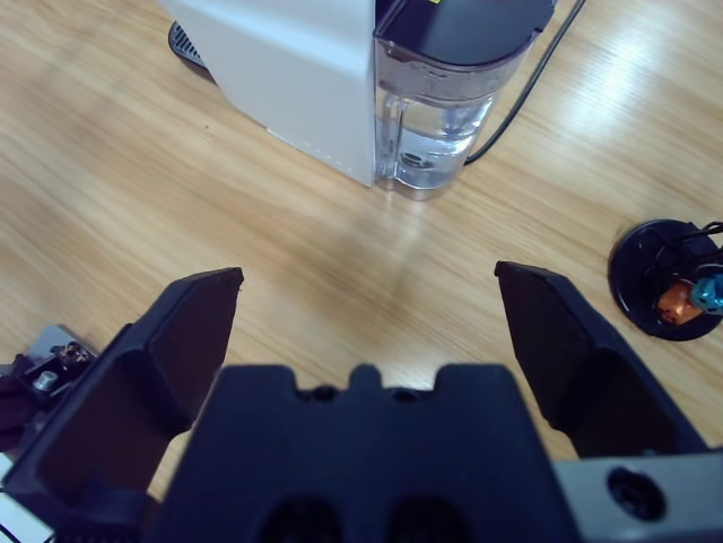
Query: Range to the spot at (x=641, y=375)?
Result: Measured from the camera, the spot at (x=641, y=375) is 0.069 metres away.
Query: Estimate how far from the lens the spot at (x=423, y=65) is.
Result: Relative to the camera, the spot at (x=423, y=65) sits at a depth of 0.165 metres.
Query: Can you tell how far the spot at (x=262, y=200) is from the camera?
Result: From the viewpoint of this photo, the spot at (x=262, y=200) is 0.331 metres away.
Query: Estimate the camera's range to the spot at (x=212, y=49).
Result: The scene depth at the spot at (x=212, y=49) is 0.258 metres.
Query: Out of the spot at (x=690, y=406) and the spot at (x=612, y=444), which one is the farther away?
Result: Of the spot at (x=690, y=406) and the spot at (x=612, y=444), the one farther from the camera is the spot at (x=690, y=406).
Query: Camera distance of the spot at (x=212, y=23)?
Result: The estimated depth of the spot at (x=212, y=23) from the camera is 0.224 metres.
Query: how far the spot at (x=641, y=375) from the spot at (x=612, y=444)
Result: Going straight from the spot at (x=641, y=375) to the spot at (x=612, y=444) covers 0.018 metres.
